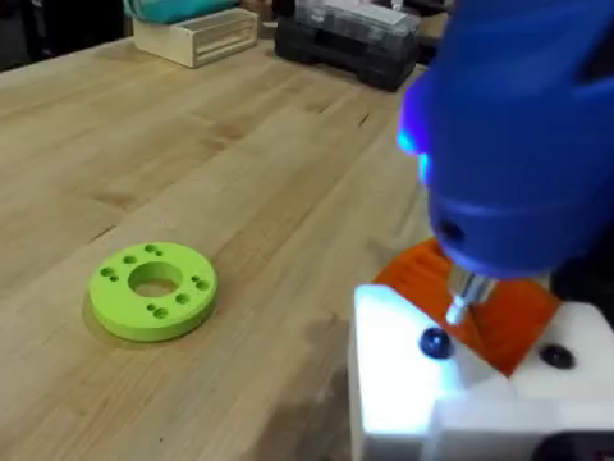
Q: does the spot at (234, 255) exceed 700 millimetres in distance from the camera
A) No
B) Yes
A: A) No
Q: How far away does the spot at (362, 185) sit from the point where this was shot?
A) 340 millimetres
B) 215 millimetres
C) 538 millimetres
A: C) 538 millimetres
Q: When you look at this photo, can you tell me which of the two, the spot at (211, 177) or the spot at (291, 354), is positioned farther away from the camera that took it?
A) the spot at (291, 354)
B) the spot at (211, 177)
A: B) the spot at (211, 177)
